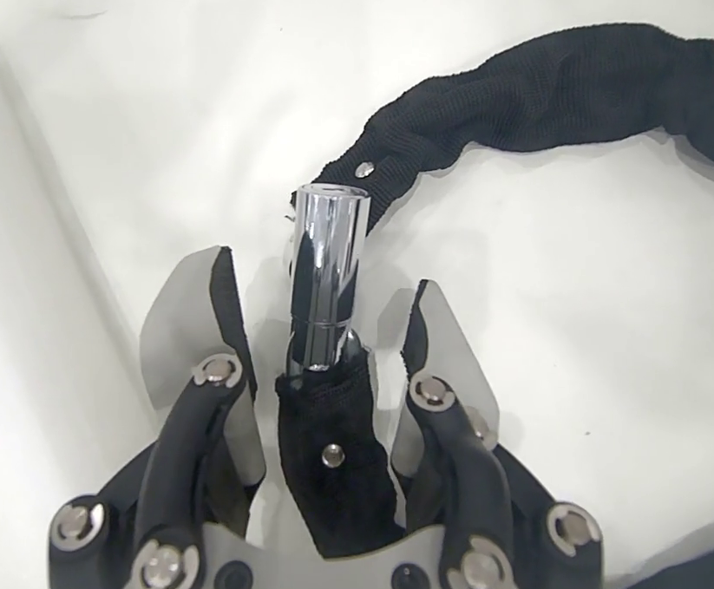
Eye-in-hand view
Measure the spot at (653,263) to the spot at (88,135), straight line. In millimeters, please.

about 212 mm

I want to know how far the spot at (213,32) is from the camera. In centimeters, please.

about 15.7 cm

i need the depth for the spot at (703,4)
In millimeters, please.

about 139 mm

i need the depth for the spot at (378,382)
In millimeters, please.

about 139 mm

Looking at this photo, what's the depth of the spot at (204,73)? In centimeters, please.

about 15.6 cm

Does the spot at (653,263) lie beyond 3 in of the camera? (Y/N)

Y

